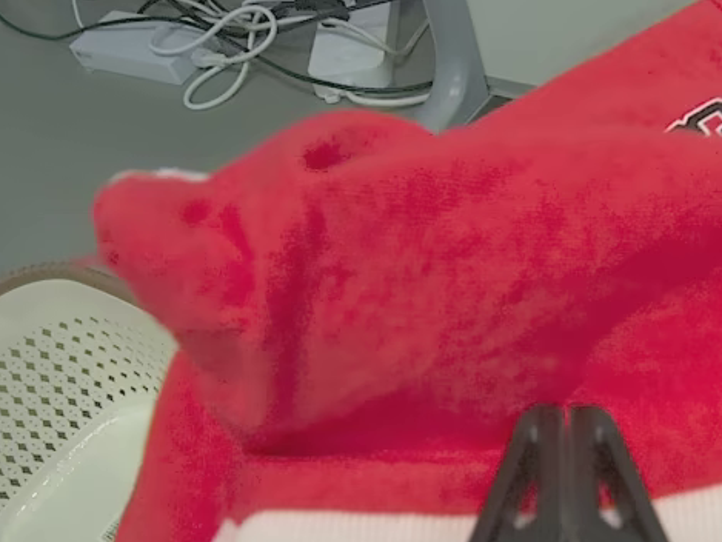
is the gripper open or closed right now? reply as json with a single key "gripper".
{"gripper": "closed"}
Along the viewing direction, how far away is the power strip at pixel x=140, y=50?
40.7 inches
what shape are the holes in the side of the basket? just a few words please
small diamond-like holes
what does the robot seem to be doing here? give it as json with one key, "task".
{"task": "handling laundry, maybe folding it or moving it to or from a basket"}
